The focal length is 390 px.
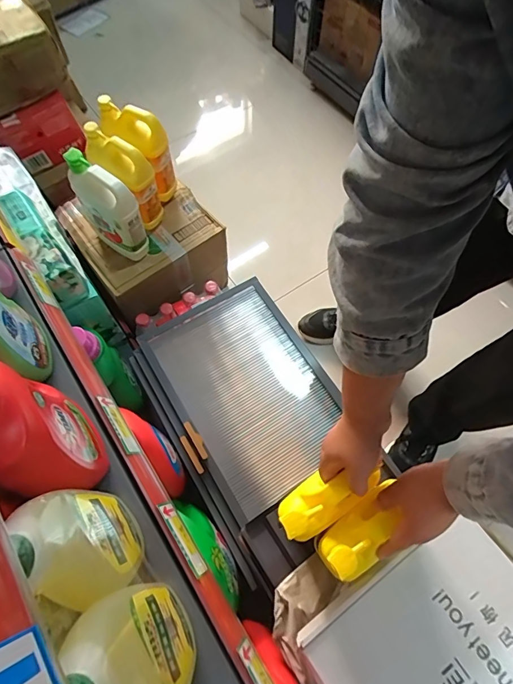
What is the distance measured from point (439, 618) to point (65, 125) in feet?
4.867

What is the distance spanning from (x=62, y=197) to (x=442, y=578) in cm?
142.0

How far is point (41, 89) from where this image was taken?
1136 mm

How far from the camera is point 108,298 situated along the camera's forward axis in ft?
2.981

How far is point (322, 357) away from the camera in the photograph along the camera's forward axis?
114.7 cm

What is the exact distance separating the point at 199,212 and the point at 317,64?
44.73 inches

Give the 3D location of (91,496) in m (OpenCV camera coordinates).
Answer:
(-0.159, 0.148, 0.378)

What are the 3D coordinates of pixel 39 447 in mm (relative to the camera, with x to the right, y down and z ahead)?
(-192, 94, 348)

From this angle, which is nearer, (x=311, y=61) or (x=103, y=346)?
(x=103, y=346)

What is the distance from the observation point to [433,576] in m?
0.562

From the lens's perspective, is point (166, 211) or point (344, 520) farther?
point (166, 211)

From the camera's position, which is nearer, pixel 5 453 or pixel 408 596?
pixel 5 453

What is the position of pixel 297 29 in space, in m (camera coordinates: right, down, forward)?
(0.171, -1.305, 1.644)

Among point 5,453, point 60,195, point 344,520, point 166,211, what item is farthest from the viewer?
point 60,195

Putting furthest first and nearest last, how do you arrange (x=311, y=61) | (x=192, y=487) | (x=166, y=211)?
(x=311, y=61) → (x=166, y=211) → (x=192, y=487)

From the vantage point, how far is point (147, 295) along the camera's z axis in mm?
1012

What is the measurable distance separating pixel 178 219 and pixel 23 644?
1.026m

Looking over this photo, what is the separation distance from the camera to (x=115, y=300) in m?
0.937

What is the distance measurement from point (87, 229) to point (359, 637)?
1012 millimetres

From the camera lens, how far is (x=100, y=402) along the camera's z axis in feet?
1.673

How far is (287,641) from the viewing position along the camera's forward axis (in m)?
0.580

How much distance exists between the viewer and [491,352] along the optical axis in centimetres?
72.4

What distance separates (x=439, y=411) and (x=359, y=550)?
522mm
